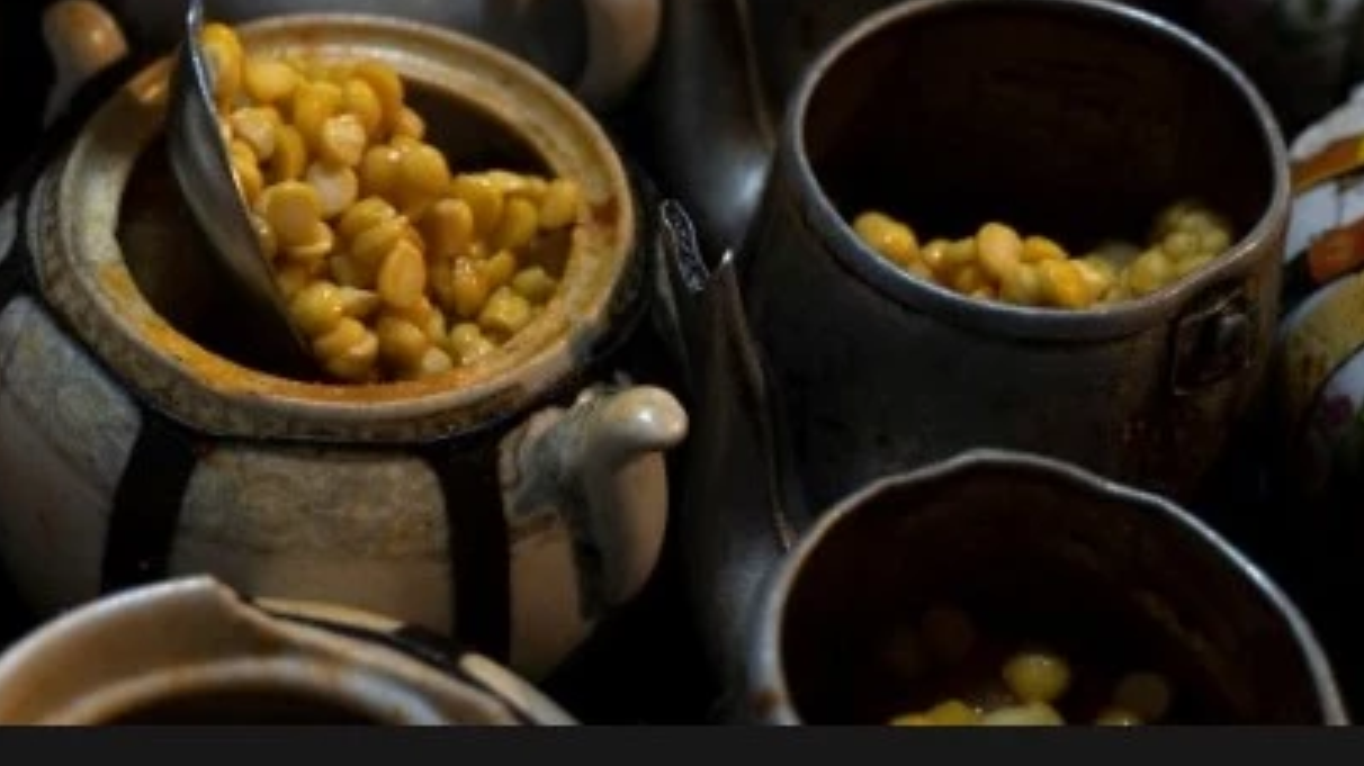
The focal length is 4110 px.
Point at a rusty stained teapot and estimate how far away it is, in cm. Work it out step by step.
Location: (886, 332)
Opposite edges: (663, 278), (1284, 210)
Apparent span = √((1284 - 663)² + (278 - 210)²) = 625 px
Actual span ≈ 10.5 cm
Distance = focal length · actual span / apparent span = 4110 · 10.5 / 625 = 69.0 cm
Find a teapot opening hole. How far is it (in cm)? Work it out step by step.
Location: (1028, 592)
Opposite edges: (791, 592), (1291, 632)
Apparent span = √((1291 - 791)² + (632 - 592)²) = 502 px
Actual span ≈ 7.7 cm
Distance = focal length · actual span / apparent span = 4110 · 7.7 / 502 = 63.0 cm
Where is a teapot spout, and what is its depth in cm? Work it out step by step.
Location: (724, 443)
Opposite edges: (673, 204), (744, 690)
Apparent span = √((744 - 673)² + (690 - 204)²) = 491 px
Actual span ≈ 8.1 cm
Distance = focal length · actual span / apparent span = 4110 · 8.1 / 491 = 67.8 cm
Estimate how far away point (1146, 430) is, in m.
0.673
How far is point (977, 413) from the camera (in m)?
0.669
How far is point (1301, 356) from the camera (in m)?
0.702
